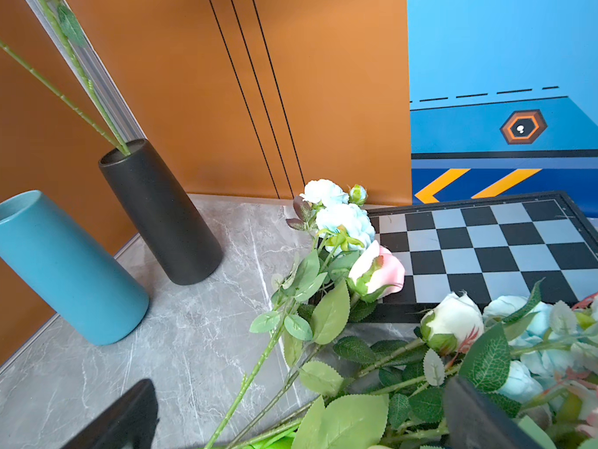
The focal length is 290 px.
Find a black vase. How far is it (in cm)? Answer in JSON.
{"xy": [182, 243], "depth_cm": 44.0}
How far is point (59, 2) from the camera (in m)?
0.248
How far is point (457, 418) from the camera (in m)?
0.089
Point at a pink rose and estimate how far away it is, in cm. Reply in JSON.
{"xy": [377, 270], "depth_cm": 30.8}
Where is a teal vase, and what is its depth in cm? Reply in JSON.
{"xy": [49, 250], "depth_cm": 34.8}
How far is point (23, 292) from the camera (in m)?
0.540
